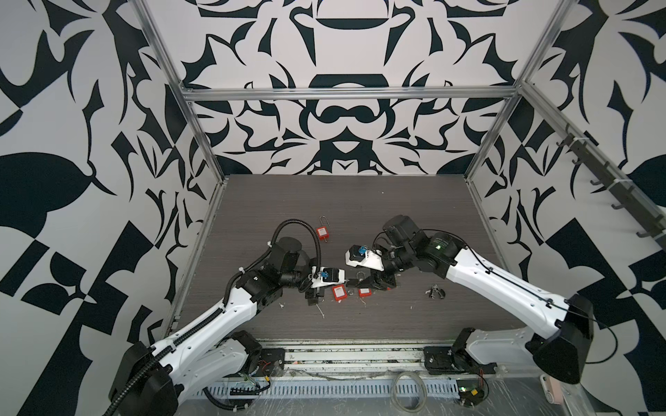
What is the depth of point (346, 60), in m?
0.896
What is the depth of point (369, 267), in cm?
62.8
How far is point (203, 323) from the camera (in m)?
0.471
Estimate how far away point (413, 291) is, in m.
0.887
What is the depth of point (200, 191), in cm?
113.4
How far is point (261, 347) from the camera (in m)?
0.689
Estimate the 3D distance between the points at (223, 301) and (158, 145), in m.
0.622
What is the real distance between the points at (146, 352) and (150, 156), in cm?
61.9
